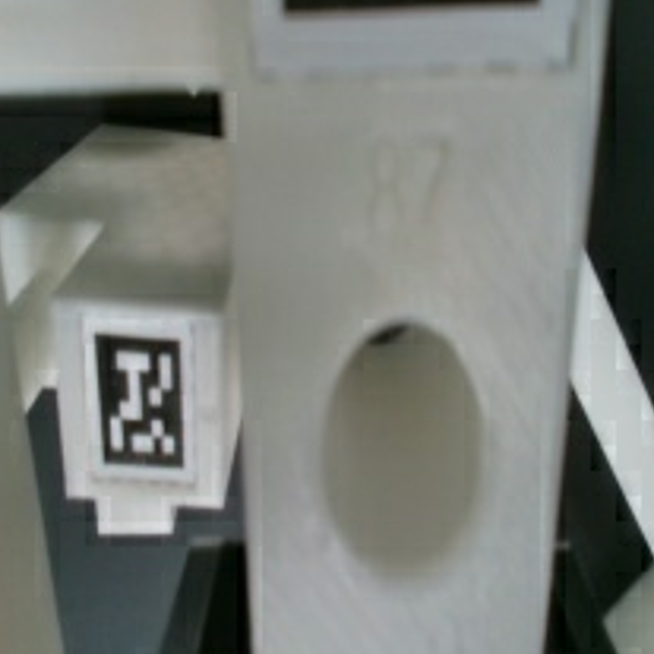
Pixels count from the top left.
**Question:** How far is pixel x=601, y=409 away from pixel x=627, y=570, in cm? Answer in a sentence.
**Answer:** The 3D distance between pixel x=601, y=409 and pixel x=627, y=570 comes to 7.8 cm.

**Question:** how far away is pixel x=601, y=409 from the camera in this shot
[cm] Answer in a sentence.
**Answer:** Pixel x=601, y=409 appears at a camera distance of 21.0 cm.

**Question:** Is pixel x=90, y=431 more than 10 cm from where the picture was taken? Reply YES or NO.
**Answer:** YES

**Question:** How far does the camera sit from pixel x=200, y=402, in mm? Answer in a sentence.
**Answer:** Relative to the camera, pixel x=200, y=402 sits at a depth of 125 mm.

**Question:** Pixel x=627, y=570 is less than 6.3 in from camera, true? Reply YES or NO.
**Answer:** NO

